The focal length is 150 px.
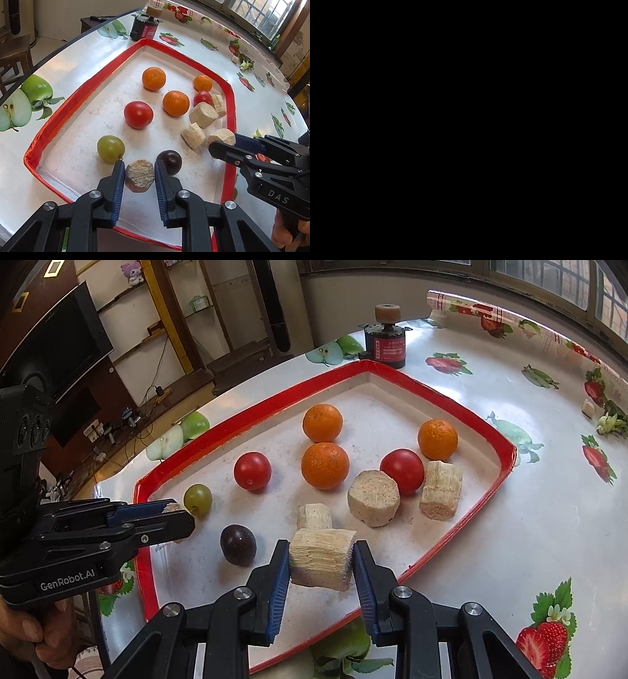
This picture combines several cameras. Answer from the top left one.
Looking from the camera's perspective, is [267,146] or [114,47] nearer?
[267,146]

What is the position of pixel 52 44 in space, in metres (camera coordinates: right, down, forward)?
(-1.184, -0.975, 1.330)

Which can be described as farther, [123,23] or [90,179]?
[123,23]

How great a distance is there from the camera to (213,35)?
0.541 metres

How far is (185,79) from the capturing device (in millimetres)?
284

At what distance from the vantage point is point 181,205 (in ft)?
0.243

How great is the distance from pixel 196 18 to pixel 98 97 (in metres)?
0.497

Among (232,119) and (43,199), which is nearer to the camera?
(43,199)

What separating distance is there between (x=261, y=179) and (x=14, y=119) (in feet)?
0.817

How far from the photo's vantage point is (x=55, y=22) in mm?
1190

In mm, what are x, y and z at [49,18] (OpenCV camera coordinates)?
(-1171, -1257, 1134)

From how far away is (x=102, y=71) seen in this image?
0.184m

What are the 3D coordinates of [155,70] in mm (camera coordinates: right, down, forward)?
(1, -79, 213)

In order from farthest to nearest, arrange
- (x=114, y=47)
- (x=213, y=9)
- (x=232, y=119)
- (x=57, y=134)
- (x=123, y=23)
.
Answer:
(x=213, y=9) → (x=123, y=23) → (x=114, y=47) → (x=232, y=119) → (x=57, y=134)

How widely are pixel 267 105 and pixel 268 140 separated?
0.345 metres

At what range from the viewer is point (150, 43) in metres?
0.282

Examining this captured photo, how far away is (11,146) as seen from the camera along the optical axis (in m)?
0.110

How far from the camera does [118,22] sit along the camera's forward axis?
0.305m

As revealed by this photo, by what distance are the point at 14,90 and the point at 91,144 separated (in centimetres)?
12.4

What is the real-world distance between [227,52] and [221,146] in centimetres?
55.0

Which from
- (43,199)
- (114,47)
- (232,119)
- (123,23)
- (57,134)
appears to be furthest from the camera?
(123,23)

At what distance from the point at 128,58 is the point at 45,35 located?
1995 mm

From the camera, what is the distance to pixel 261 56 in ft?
1.838
